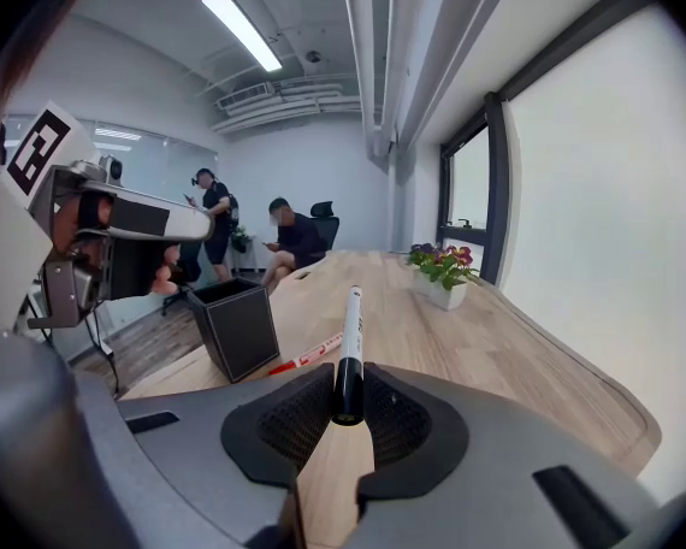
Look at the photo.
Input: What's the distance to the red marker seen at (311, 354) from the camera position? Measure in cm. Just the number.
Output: 25.1
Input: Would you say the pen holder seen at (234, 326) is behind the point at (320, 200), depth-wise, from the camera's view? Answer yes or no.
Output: No.
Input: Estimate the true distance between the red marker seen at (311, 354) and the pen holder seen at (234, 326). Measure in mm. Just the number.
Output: 114
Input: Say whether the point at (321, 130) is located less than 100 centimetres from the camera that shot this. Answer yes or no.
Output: No.
